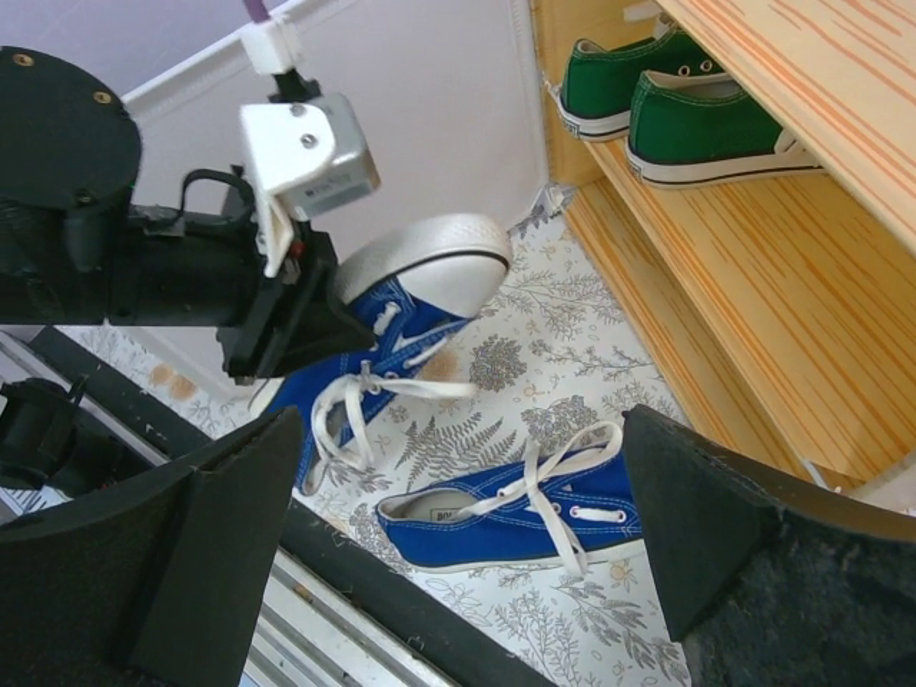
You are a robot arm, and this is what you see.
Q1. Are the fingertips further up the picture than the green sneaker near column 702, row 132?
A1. Nope.

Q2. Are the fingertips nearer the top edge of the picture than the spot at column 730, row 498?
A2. Yep.

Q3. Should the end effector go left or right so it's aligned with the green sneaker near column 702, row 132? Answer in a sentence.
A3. Relative to the end effector, the green sneaker near column 702, row 132 falls on the right.

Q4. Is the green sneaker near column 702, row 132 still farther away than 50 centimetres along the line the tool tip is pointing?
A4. nope

